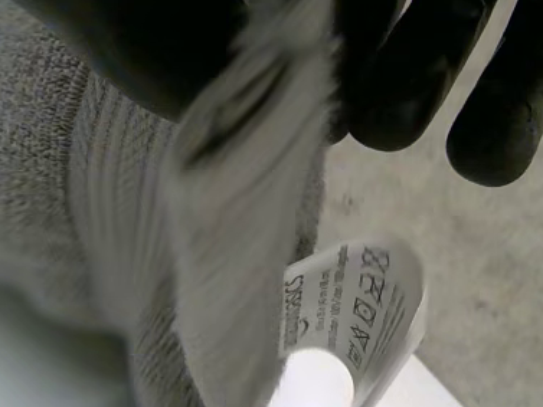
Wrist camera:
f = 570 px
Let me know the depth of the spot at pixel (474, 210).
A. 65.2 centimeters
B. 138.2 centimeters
A
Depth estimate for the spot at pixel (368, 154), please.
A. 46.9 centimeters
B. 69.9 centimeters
B
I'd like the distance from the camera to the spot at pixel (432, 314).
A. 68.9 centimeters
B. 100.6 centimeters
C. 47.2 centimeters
A
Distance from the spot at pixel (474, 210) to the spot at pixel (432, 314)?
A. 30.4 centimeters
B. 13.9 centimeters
B
